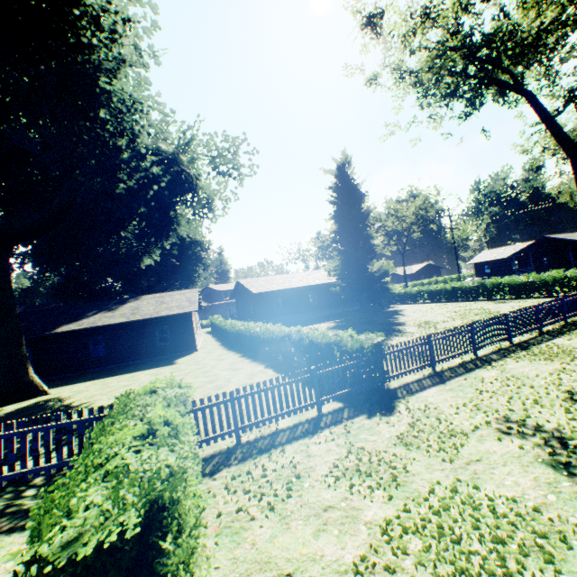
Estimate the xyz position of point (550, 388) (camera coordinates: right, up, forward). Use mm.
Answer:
(7259, -2761, 7996)

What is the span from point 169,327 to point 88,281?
78.9 ft

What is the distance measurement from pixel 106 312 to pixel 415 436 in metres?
26.3

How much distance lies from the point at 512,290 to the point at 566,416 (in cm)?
2652

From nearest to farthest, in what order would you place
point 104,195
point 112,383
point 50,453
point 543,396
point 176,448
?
point 176,448 → point 50,453 → point 543,396 → point 112,383 → point 104,195

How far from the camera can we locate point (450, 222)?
1473 inches

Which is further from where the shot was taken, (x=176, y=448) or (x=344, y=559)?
(x=344, y=559)

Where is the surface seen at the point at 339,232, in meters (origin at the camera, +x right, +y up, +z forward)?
(6.50, 7.19, 36.81)

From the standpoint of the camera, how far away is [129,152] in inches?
578

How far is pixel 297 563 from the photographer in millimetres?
3945

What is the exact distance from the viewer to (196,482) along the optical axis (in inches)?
179

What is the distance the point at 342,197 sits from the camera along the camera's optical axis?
35.8 meters

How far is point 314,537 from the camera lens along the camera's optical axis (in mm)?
4324

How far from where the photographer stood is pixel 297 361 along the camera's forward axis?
14.6m

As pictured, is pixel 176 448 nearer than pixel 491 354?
Yes

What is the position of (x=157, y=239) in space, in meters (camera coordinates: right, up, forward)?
(-9.98, 3.74, 21.95)

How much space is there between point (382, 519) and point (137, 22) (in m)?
18.8

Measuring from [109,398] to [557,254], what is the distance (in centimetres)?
6459

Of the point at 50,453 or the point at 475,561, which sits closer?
the point at 475,561

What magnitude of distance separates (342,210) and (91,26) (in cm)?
2872

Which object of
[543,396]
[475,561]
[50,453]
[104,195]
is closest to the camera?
[475,561]

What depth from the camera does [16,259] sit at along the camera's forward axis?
22.7 meters

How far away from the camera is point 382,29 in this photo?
1700cm
